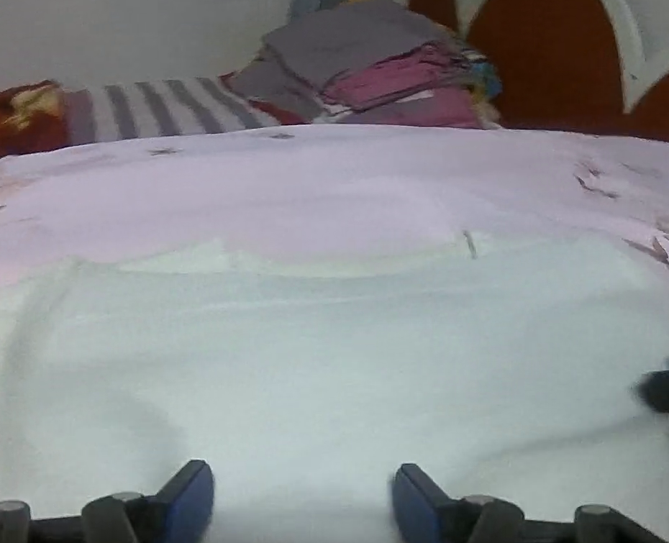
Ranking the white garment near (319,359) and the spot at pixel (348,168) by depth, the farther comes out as the spot at pixel (348,168).
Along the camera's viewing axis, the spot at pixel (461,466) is 17.4 centimetres out.
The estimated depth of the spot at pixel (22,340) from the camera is 19.1 centimetres.
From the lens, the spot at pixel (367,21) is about 148.4 centimetres away.
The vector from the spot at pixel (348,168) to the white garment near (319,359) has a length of 21.1 centimetres.
